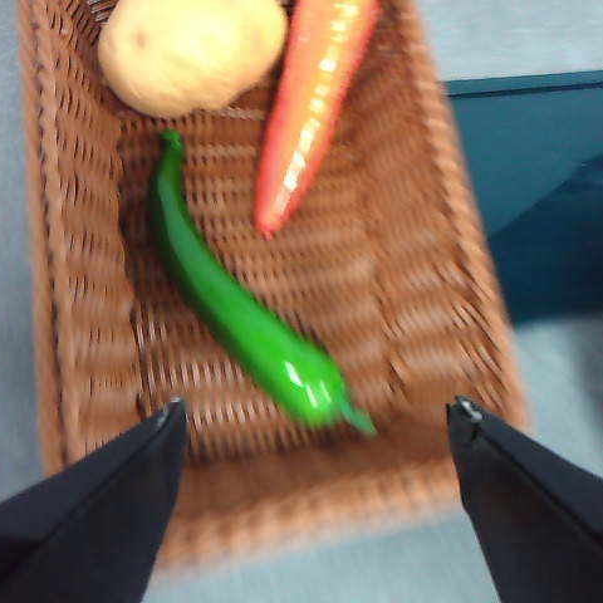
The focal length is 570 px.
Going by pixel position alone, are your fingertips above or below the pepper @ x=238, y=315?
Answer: The fingertips appear below the pepper @ x=238, y=315 in the picture.
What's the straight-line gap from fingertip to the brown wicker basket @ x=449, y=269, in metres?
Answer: It's 0.173 m.
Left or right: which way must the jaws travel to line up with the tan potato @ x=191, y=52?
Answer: left
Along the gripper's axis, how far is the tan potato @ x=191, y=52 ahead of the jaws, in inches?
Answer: 7.3 in or so.
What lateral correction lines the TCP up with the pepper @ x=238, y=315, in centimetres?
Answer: I'd say 3.8 cm to the left.
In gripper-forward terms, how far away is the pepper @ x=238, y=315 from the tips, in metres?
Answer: The pepper @ x=238, y=315 is 0.135 m ahead.
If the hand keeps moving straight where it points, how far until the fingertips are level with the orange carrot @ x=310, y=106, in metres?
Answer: Roughly 0.199 m.
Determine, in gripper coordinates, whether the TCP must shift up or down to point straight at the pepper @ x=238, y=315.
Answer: It's down in the gripper's frame.
